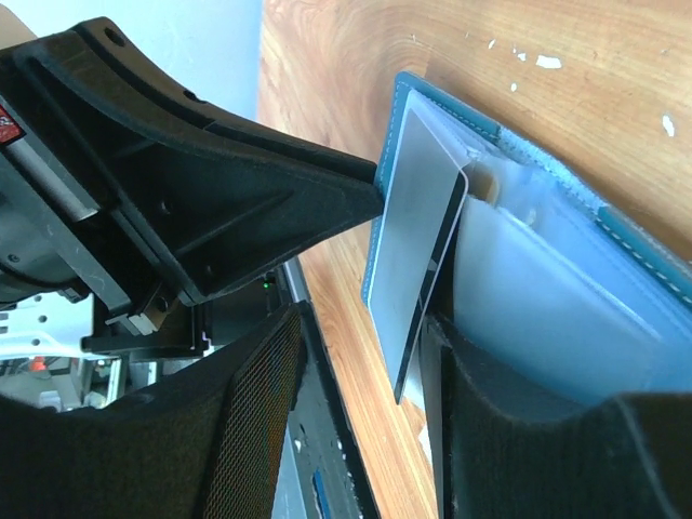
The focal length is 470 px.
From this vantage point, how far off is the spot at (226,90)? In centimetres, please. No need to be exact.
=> 62 cm
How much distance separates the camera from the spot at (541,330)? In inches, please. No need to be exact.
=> 4 in
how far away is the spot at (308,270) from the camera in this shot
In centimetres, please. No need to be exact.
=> 35 cm
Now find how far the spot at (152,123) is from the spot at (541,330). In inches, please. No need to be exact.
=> 5 in
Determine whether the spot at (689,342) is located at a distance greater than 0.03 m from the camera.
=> yes
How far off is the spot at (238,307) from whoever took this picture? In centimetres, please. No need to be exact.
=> 42 cm
